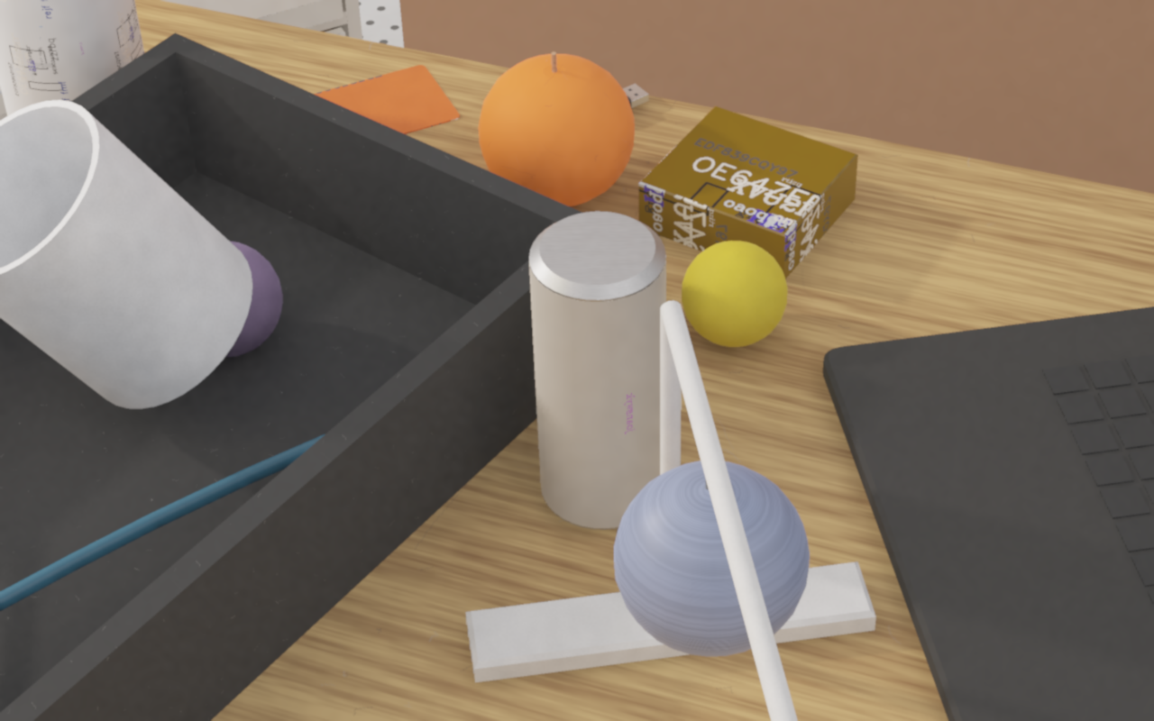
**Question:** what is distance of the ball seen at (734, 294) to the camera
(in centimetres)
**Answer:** About 98.4 centimeters from the camera.

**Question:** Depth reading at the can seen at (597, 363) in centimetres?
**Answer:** About 86.6 centimeters.

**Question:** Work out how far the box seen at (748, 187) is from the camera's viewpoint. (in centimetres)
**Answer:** Somewhere near 105.8 centimeters.

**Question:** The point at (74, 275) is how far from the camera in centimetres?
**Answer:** Depth: 88.3 centimeters.

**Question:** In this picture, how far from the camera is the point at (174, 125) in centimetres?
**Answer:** About 109.4 centimeters from the camera.

